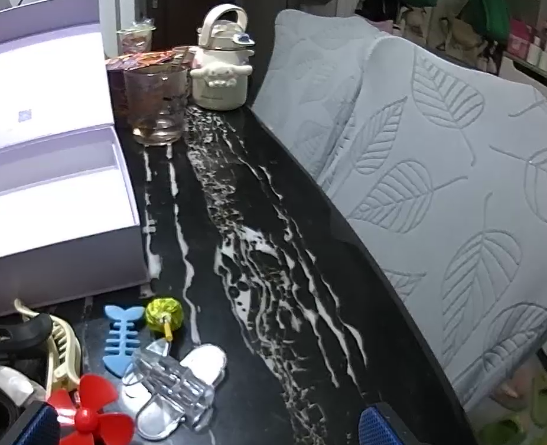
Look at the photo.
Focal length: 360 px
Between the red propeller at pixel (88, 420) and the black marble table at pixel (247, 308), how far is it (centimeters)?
14.8

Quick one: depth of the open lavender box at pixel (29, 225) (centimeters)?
31.6

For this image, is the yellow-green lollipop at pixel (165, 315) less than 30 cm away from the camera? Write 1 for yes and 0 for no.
1

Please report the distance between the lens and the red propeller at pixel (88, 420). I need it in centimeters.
15.2

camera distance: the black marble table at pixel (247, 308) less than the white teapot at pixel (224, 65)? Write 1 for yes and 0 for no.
1

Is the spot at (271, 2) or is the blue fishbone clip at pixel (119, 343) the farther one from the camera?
spot at (271, 2)

